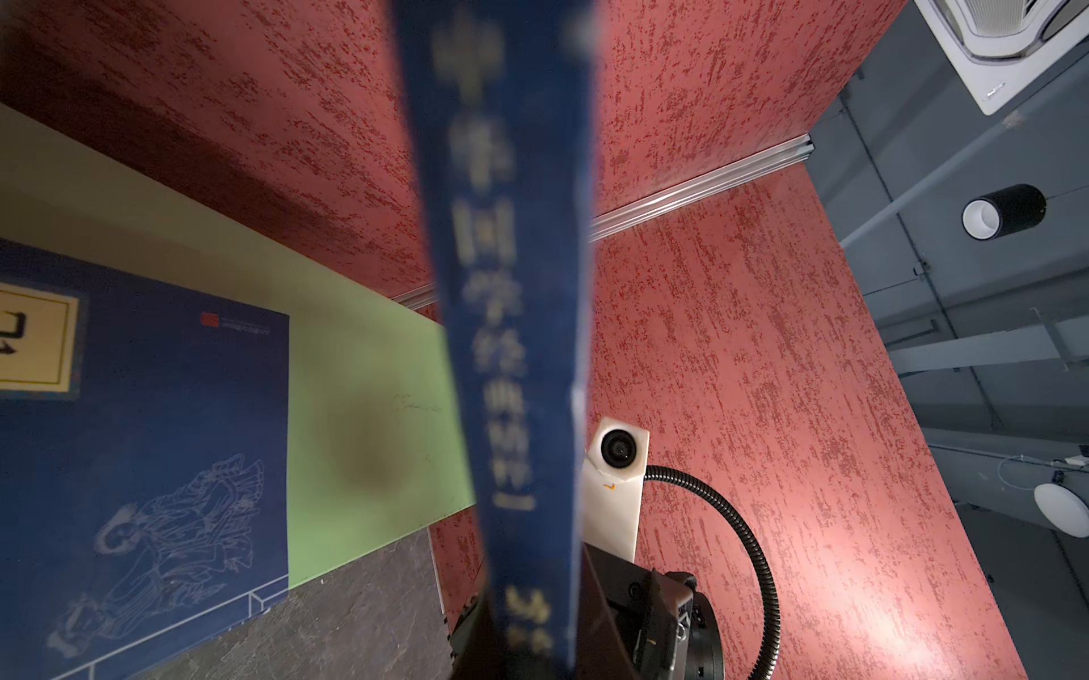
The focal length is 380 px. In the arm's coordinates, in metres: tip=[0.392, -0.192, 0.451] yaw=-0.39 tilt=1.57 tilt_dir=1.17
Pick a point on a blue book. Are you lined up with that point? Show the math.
Blue book: at (145, 369)
Where the gripper would land, going straight down: (119, 669)
Error right in the picture ≈ -0.067 m (as if seen from straight overhead; perspective puts the point's pixel right of the landing spot)
Error up in the picture ≈ 0.061 m
Picture right, in the arm's axes = (cos(yaw), sin(yaw)) = (cos(-0.39), sin(-0.39)) = (0.925, -0.380)
Picture up, in the arm's axes = (-sin(yaw), cos(yaw)) = (0.380, 0.925)
Move = error right × picture right + error up × picture up = -0.067 × (0.925, -0.380) + 0.061 × (0.380, 0.925) = (-0.039, 0.082) m
Goal = tip + move = (0.392, -0.192) + (-0.039, 0.082) = (0.353, -0.110) m
Distance to move = √((-0.039)² + 0.082²) = 0.091 m
Lined up (within 0.02 m)? 0.091 ≥ 0.02, so no
